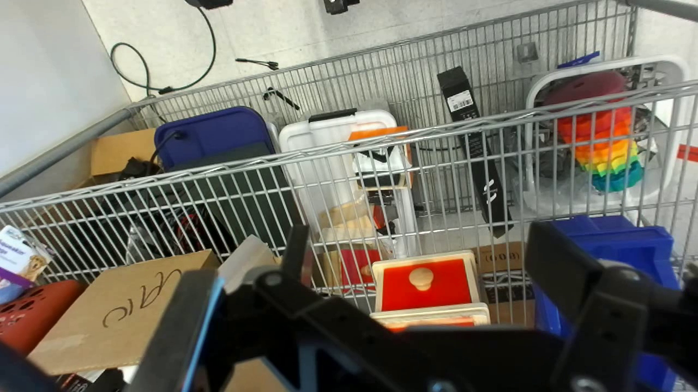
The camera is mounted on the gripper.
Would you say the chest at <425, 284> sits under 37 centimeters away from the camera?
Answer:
no
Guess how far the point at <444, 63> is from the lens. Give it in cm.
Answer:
107.5
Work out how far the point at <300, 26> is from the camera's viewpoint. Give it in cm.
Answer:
117.4
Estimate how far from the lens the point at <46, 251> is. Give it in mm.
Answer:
765
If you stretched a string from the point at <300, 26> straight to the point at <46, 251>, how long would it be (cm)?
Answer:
85.1
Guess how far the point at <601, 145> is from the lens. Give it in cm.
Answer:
84.0
